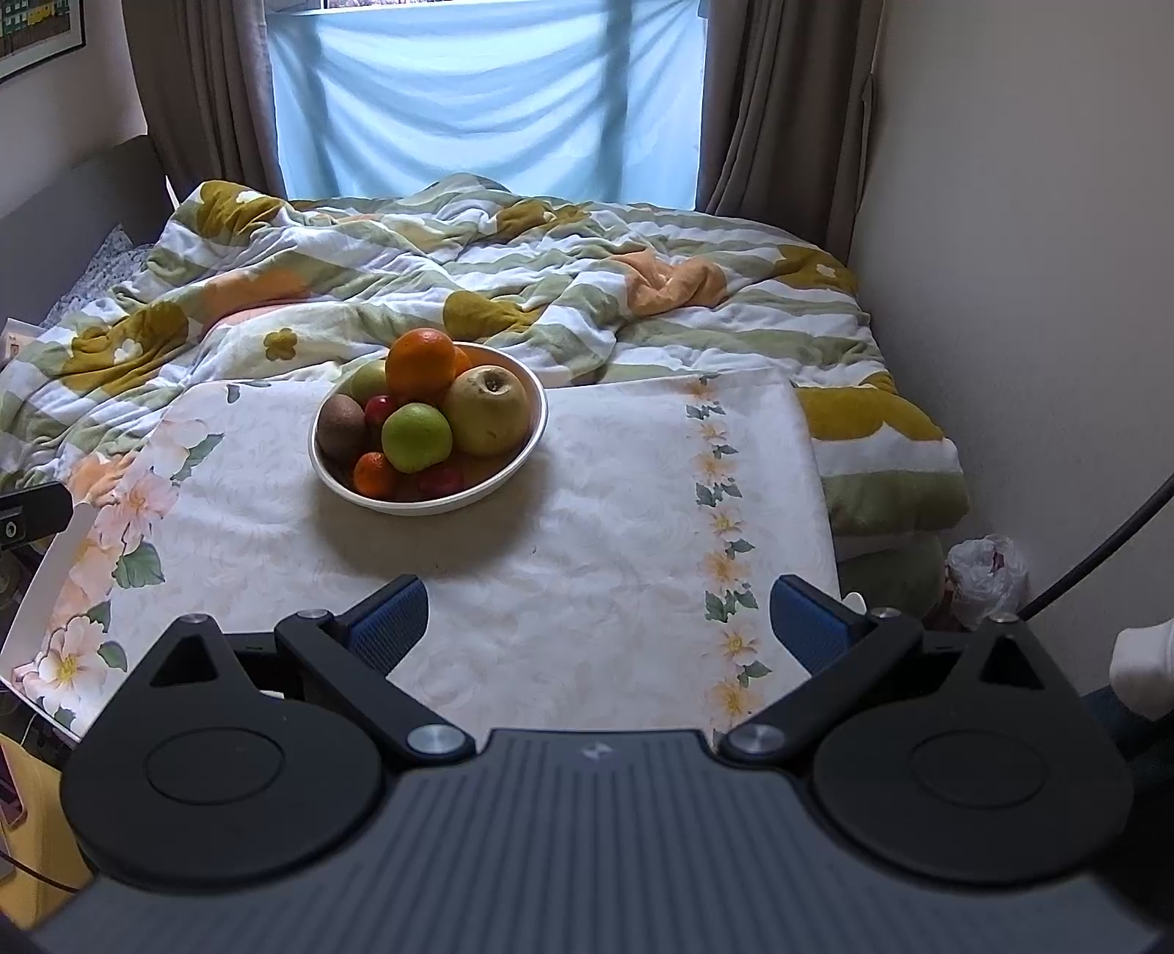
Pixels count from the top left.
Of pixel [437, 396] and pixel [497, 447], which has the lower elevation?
pixel [497, 447]
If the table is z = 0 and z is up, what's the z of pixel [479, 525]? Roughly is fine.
0.00 m
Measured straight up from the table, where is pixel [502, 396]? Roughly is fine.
0.06 m
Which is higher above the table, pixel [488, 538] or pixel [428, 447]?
pixel [428, 447]
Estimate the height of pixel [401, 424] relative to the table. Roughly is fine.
0.06 m
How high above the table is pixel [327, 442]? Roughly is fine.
0.04 m
